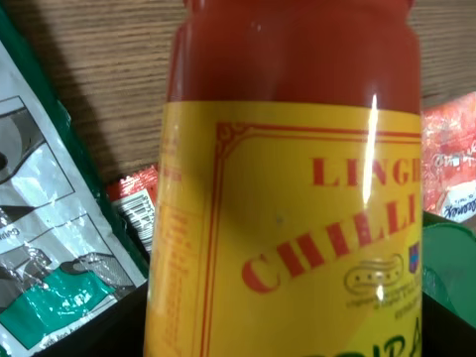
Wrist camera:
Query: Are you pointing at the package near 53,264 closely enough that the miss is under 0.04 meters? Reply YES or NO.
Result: NO
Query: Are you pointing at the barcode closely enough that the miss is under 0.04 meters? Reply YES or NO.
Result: NO
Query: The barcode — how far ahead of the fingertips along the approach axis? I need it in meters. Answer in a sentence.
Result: In the gripper's forward direction, the gap from the tips to the barcode measures 0.05 meters.
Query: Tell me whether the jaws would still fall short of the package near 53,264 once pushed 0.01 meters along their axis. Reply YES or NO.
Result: YES
